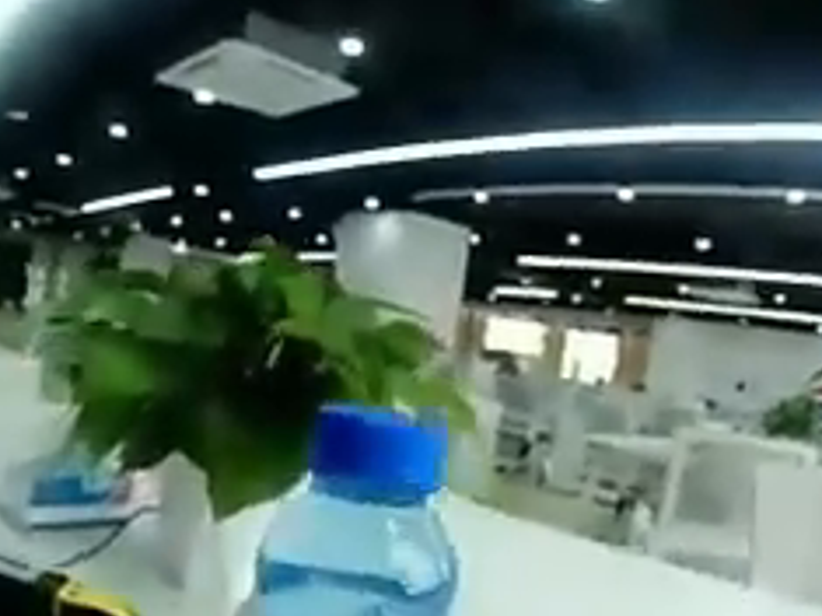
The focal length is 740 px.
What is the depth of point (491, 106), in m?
4.008
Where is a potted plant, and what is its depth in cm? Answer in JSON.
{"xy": [204, 369], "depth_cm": 54.4}
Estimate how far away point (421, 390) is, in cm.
61.1
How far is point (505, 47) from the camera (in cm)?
336.0
